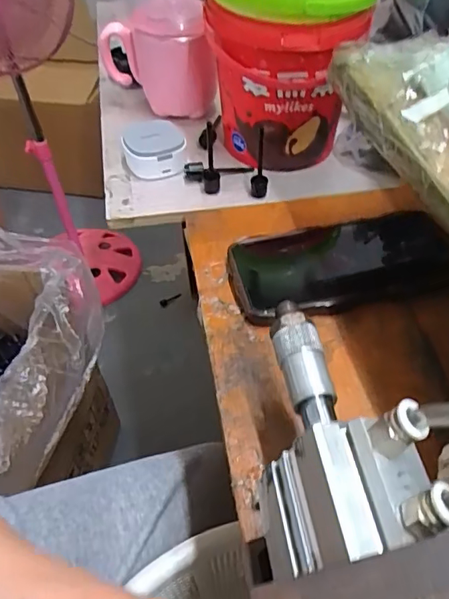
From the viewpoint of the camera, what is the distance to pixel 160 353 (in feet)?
4.148

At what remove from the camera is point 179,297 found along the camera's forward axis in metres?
1.349

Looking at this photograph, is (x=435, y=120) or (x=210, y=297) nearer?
(x=435, y=120)

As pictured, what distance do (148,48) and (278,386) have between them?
352mm

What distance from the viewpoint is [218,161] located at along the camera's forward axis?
475mm

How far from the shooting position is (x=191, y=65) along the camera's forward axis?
19.48 inches

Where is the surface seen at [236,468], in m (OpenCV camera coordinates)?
(0.007, 0.095, 0.278)

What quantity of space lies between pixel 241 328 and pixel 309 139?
0.202m

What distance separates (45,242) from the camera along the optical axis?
817 mm

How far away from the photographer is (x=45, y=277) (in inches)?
30.19

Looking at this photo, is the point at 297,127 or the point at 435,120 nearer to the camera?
the point at 435,120

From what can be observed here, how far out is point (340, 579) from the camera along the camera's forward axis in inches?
5.88

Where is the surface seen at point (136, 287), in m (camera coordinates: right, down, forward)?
(-0.232, -0.028, 1.363)

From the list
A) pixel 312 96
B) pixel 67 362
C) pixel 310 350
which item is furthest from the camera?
pixel 67 362

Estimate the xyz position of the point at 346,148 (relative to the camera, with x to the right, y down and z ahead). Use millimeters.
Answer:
(118, -144, 486)

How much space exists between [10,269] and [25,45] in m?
0.414

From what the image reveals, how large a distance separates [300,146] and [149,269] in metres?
1.022

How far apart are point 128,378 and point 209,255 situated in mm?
887

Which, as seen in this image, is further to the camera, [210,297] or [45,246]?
[45,246]

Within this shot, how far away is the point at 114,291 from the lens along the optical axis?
1343 millimetres

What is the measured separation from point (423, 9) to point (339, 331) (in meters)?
0.241

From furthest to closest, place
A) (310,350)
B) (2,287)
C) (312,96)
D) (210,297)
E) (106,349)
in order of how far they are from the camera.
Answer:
(106,349) → (2,287) → (312,96) → (210,297) → (310,350)

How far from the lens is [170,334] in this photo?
1.292m
